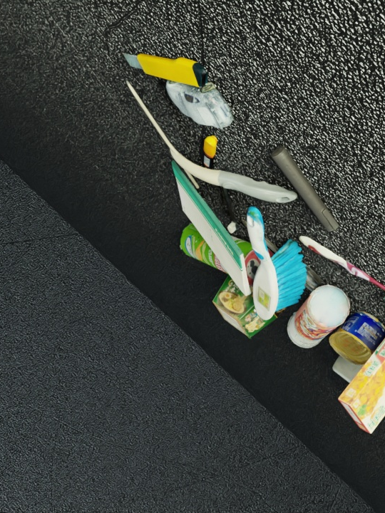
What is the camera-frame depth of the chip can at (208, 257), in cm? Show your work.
Edge pixels: (181, 232), (258, 266)
True size across the view ~ 15.5 cm
Size in the image = sqrt((258 - 181)**2 + (266 - 232)**2) = 84 px
Focal length ~ 650 px
Distance from the camera = focal length * true size / size in the image = 650 * 15.5 / 84 = 119.9 cm
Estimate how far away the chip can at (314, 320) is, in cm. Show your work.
Edge pixels: (290, 339), (344, 292)
True size across the view ~ 12.4 cm
Size in the image = sqrt((344 - 290)**2 + (339 - 292)**2) = 72 px
Distance from the camera = focal length * true size / size in the image = 650 * 12.4 / 72 = 111.9 cm
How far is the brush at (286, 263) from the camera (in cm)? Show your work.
Edge pixels: (254, 206), (263, 319)
True size across the view ~ 17.1 cm
Size in the image = sqrt((263 - 254)**2 + (319 - 206)**2) = 113 px
Distance from the camera = focal length * true size / size in the image = 650 * 17.1 / 113 = 98.4 cm
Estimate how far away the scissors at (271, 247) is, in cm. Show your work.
Edge pixels: (246, 255), (321, 280)
True size across the view ~ 13.3 cm
Size in the image = sqrt((321 - 246)**2 + (280 - 255)**2) = 79 px
Distance from the camera = focal length * true size / size in the image = 650 * 13.3 / 79 = 109.4 cm
